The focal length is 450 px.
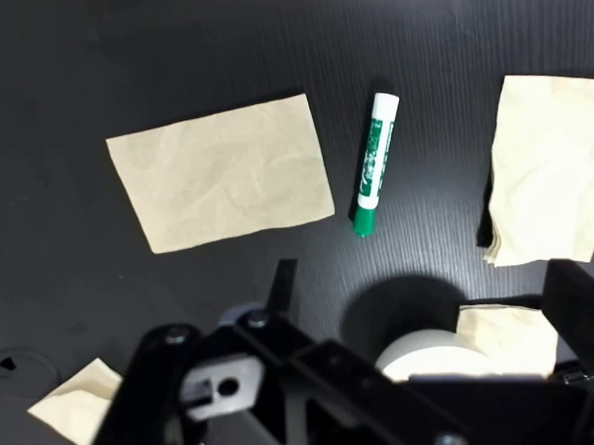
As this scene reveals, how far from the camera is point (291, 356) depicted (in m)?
0.094

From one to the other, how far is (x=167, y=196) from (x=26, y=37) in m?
0.148

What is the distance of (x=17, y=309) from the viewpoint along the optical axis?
1.447ft

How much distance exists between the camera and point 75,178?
0.388 meters

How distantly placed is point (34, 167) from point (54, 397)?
237 millimetres

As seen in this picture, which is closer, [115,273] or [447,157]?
[447,157]

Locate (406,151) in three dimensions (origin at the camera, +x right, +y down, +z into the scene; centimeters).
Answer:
(9.1, -5.9, 37.2)

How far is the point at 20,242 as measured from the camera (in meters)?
0.413

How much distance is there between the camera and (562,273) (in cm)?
14.0

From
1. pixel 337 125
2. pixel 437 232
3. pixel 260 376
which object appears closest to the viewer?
pixel 260 376

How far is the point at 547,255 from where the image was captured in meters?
0.401

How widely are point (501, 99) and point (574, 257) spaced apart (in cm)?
16.9

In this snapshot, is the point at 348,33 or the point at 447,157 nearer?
the point at 348,33

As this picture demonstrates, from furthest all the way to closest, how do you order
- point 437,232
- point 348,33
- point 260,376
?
1. point 437,232
2. point 348,33
3. point 260,376

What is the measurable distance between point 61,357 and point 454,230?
0.394m

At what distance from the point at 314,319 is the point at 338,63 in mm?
234

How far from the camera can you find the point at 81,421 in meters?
0.483

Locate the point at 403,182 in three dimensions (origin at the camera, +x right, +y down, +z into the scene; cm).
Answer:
(9.1, -3.5, 38.2)

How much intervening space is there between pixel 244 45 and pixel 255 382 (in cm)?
28.6

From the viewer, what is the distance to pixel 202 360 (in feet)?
0.356

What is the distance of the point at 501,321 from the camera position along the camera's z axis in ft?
1.404

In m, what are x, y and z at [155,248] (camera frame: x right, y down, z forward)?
(-0.123, 0.023, 0.411)

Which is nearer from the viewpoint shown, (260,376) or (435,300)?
(260,376)
